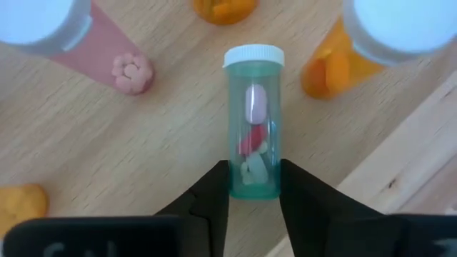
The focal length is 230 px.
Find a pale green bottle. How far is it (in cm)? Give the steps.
Pixel: (253, 121)
Edge pixels: (253, 44), (253, 198)
Apparent size = 198 - 44 = 154 px
True size ~ 6.5 cm
Depth = focal length * true size / apparent size = 230 * 6.5 / 154 = 9.7 cm
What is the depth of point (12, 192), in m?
0.106
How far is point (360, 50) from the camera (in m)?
0.058
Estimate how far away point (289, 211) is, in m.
0.087
